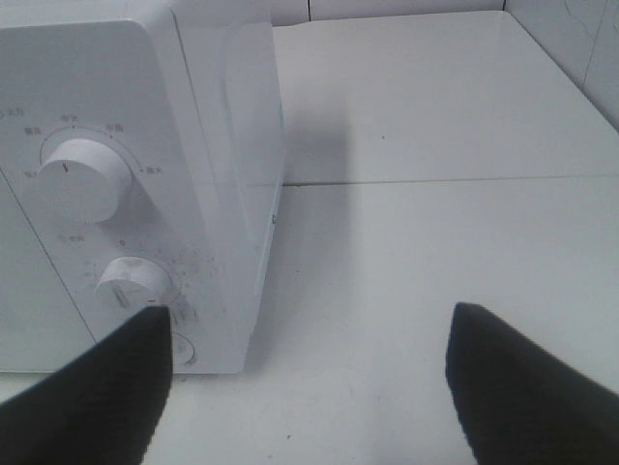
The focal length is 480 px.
Checking: how far is the surface at (59, 200) from my camera right now? Reply in plain English.
The surface at (59, 200) lies at roughly 223 mm from the camera.
I need to know: is the surface at (254, 16) nearer the camera than the surface at (559, 437) is?
No
Is the gap between the camera and the surface at (606, 112) smaller than 280 mm?
No
Who's closer to the camera, the surface at (430, 119) or the surface at (315, 315)? Reply in plain English.
Of the surface at (430, 119) and the surface at (315, 315), nearest the camera position is the surface at (315, 315).
What's the depth to the surface at (393, 381)? Reply in plain English.
The surface at (393, 381) is at a depth of 335 mm.
